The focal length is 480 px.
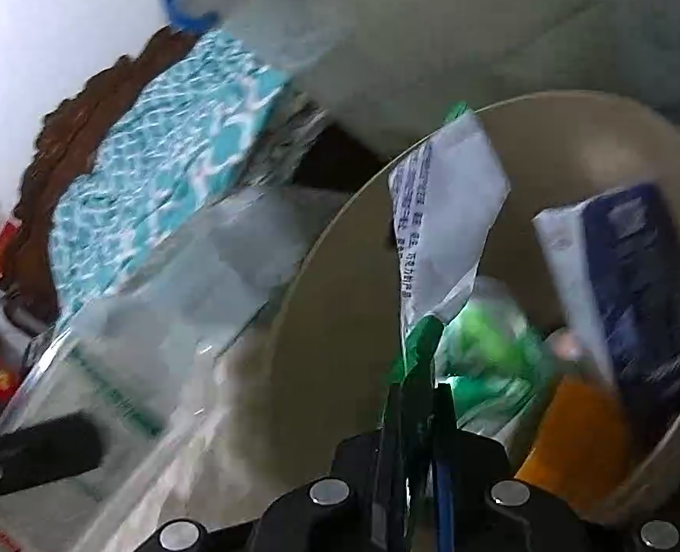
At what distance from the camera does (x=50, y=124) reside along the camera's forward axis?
1961 millimetres

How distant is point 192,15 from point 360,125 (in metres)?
0.196

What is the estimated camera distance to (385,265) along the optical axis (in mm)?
272

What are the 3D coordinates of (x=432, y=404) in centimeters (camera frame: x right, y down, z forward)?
(2.2, 3.1, 11.0)

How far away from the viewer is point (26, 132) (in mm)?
1937

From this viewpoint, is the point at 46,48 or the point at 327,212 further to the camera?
the point at 46,48

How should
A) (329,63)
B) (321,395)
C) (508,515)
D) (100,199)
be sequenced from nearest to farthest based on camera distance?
(508,515), (321,395), (329,63), (100,199)

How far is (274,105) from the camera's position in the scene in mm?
525

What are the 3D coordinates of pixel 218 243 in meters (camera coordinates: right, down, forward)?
(-0.102, -0.028, 0.390)

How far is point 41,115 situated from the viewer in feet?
6.406

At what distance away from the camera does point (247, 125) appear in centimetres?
55.1

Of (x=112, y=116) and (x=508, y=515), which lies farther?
(x=112, y=116)

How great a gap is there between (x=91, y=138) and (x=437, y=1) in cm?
230.6

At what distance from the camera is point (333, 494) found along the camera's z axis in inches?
3.05

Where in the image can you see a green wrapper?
(496, 357)

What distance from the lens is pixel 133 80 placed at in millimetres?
2064

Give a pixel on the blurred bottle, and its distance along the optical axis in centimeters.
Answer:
[147,333], 41.4 centimeters

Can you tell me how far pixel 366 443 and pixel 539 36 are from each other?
0.188 m

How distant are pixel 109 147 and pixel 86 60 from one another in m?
0.536
